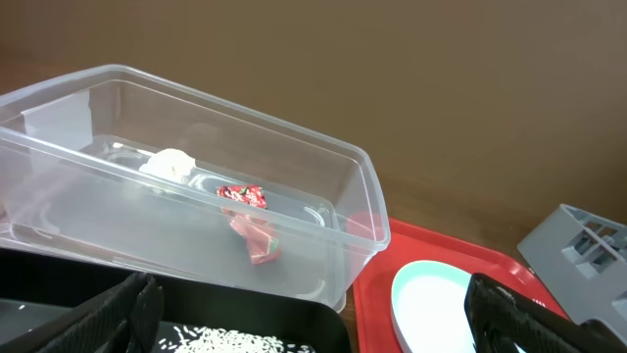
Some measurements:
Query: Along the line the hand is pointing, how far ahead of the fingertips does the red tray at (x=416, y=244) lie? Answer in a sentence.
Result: Moving straight along its axis, the tool tip reaches the level of the red tray at (x=416, y=244) after 28.9 centimetres.
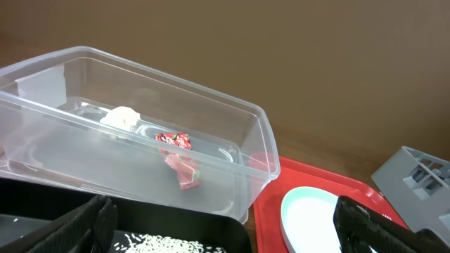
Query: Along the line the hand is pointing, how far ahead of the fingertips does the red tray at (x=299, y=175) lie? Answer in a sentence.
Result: Moving straight along its axis, the tool tip reaches the level of the red tray at (x=299, y=175) after 28.9 centimetres.
